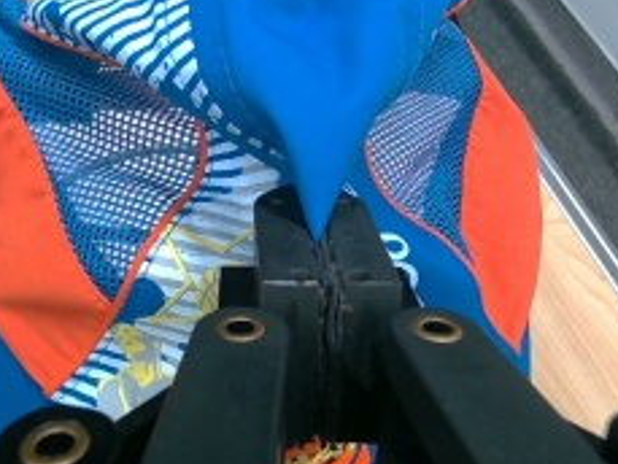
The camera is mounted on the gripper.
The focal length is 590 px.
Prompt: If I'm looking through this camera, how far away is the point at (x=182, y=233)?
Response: 12.0 cm

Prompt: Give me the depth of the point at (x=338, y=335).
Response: 8.2 cm

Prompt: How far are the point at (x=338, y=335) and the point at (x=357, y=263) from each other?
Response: 1.1 cm

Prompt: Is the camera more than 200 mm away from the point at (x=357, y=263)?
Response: no

